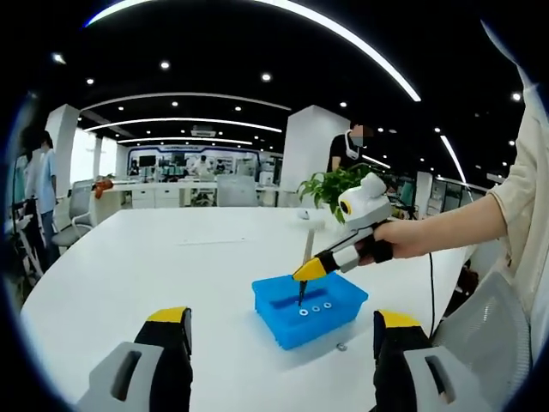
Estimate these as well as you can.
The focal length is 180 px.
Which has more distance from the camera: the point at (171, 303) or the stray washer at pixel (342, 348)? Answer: The point at (171, 303).
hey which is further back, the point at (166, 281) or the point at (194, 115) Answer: The point at (194, 115).
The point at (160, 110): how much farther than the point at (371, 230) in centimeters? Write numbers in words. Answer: Two hundred seventy-six centimetres.
